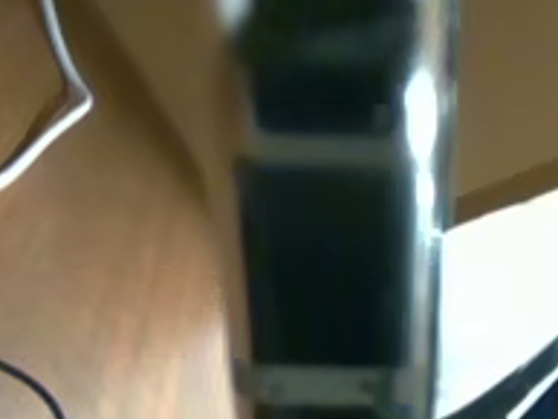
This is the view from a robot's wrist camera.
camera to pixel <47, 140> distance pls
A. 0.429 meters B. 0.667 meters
B.
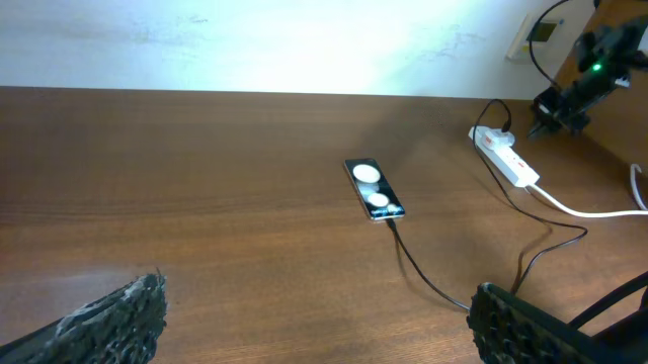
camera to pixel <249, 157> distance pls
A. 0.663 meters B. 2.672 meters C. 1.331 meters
A.
